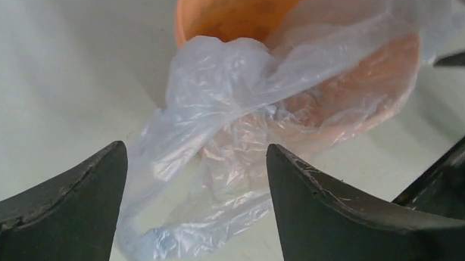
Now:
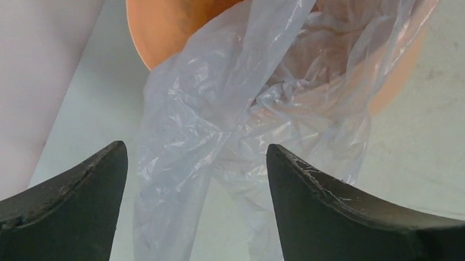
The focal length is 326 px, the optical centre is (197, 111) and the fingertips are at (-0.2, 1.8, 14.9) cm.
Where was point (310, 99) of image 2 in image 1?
[291, 128]
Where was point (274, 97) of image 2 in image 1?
[270, 113]
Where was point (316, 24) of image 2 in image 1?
[311, 90]
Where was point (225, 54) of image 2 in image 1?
[259, 66]
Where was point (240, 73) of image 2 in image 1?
[273, 83]
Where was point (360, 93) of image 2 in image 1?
[322, 143]
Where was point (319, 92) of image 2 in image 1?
[298, 128]
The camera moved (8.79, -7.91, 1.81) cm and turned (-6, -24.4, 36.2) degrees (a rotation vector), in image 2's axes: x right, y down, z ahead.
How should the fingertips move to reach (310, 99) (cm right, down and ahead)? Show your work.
Match in image 1: (291, 128)
Lens distortion: small
With the camera's turn undone = (291, 128) rotated by (6, 24.4, -36.2) degrees = (443, -30)
Shift in x = 443 − 310 = 133 px
Pixels from centre = 443 − 197 = 246 px
Depth = (focal length × move right − pixels from centre × move ahead) ÷ shift = (326 × 8.79 − 246 × 1.81) ÷ 133 = (2865.54 − 445.26) ÷ 133 = 2420.28 ÷ 133 = 18.2 cm
Right of the camera = (x − centre x) × depth ÷ focal length = (310 − 197) × 18.2 ÷ 326 = 6.3 cm
Down from the camera = (y − centre y) × depth ÷ focal length = (99 − 111) × 18.2 ÷ 326 = -0.7 cm
Offset = (right, down, depth) − fingertips = (6.3, -0.7, 18.2) − (-0.2, 1.8, 14.9) = (6.5, -2.5, 3.3) cm
Between the fingers? no
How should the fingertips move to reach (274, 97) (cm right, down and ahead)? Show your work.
Match in image 1: (270, 113)
Lens distortion: small
With the camera's turn undone = (270, 113) rotated by (6, 24.4, -36.2) degrees = (405, -25)
Shift in x = 405 − 274 = 131 px
Pixels from centre = 405 − 197 = 208 px
Depth = (focal length × move right − pixels from centre × move ahead) ÷ shift = (326 × 8.79 − 208 × 1.81) ÷ 131 = (2865.54 − 376.48) ÷ 131 = 2489.06 ÷ 131 = 19.0 cm
Right of the camera = (x − centre x) × depth ÷ focal length = (274 − 197) × 19.0 ÷ 326 = 4.5 cm
Down from the camera = (y − centre y) × depth ÷ focal length = (97 − 111) × 19.0 ÷ 326 = -0.8 cm
Offset = (right, down, depth) − fingertips = (4.5, -0.8, 19.0) − (-0.2, 1.8, 14.9) = (4.7, -2.6, 4.1) cm
Between the fingers? no
